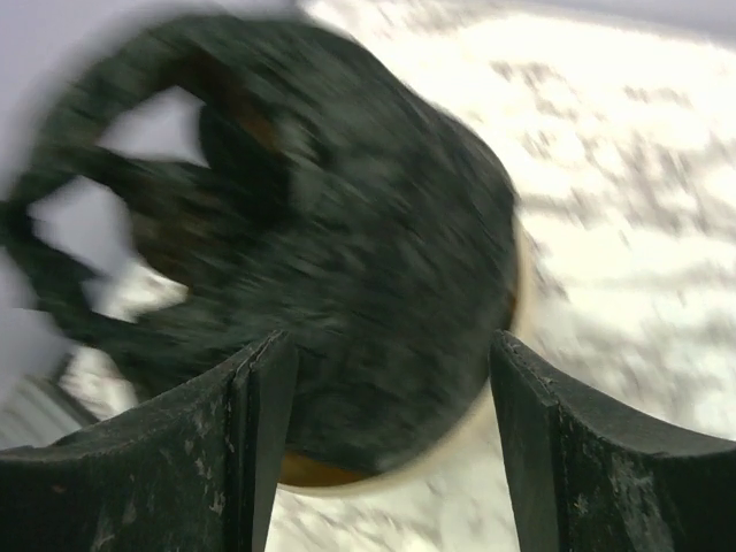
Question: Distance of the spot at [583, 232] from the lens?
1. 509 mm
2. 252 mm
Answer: 1

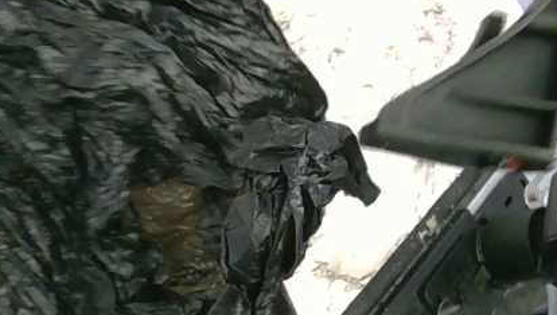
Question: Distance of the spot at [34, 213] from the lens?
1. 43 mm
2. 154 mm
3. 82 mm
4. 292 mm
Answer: 4

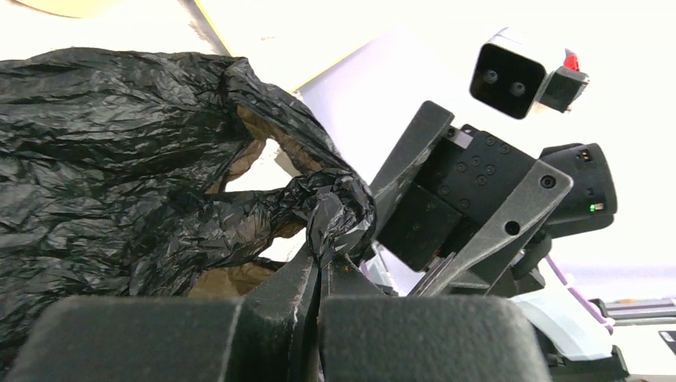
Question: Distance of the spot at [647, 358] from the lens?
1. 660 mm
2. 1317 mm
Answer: 1

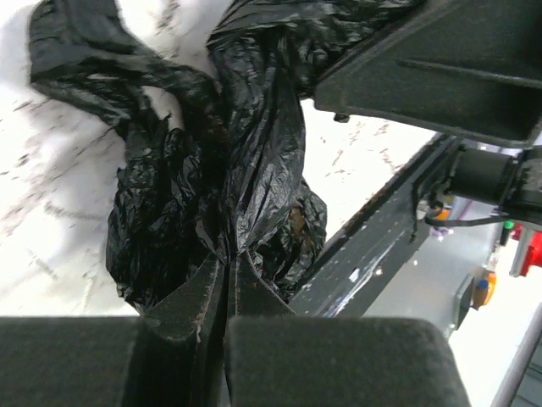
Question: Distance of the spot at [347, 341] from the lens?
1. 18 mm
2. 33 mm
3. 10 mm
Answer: 2

